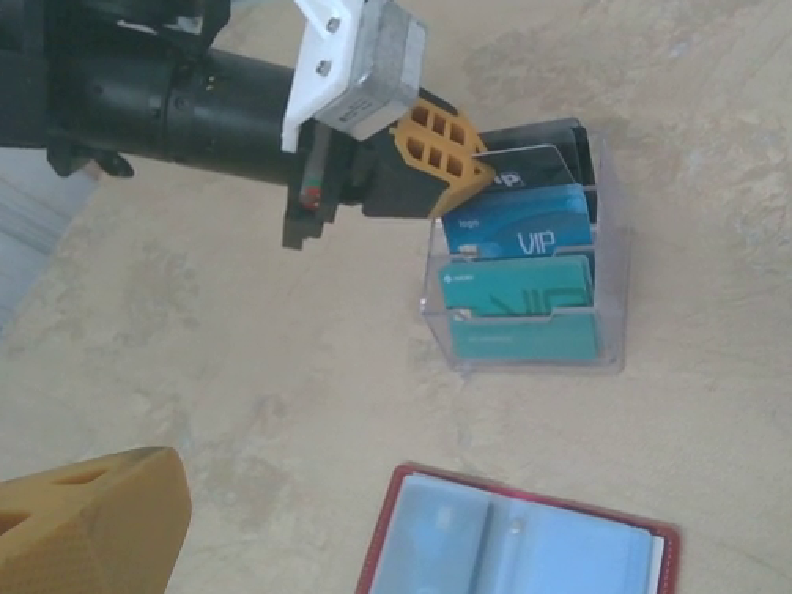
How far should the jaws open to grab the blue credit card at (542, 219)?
Approximately 36 millimetres.
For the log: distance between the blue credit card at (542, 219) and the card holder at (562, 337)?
Approximately 65 millimetres.
